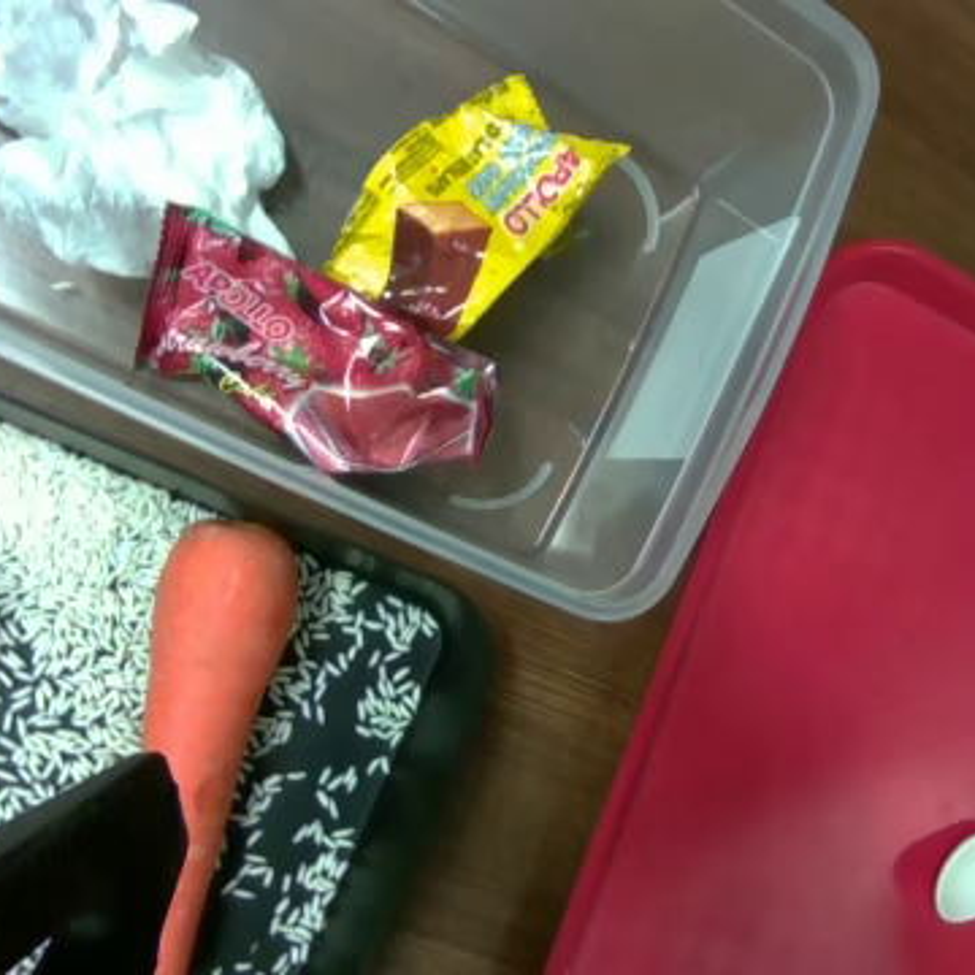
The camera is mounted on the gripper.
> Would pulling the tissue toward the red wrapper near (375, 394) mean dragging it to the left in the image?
No
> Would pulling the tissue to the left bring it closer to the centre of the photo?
No
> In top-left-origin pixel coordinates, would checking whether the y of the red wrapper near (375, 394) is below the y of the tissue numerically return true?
No
